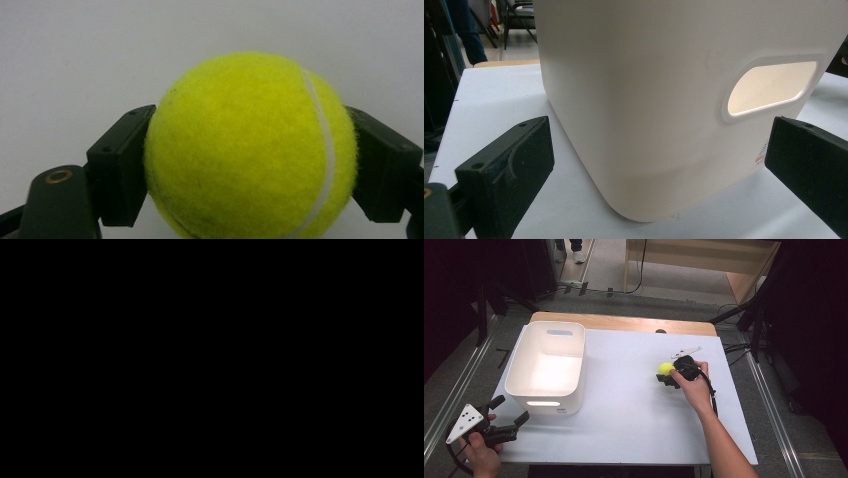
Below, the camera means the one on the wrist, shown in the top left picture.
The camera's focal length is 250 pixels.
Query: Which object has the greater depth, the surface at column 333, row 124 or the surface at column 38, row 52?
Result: surface at column 38, row 52
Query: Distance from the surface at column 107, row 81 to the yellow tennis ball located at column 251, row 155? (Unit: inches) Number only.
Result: 5.5
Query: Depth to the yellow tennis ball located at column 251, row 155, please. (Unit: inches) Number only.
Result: 2.6
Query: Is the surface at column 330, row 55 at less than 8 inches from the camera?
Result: yes
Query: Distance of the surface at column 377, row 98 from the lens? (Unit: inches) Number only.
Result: 6.0
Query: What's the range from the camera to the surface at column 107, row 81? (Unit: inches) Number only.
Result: 6.9
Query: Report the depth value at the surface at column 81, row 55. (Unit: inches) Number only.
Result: 7.3
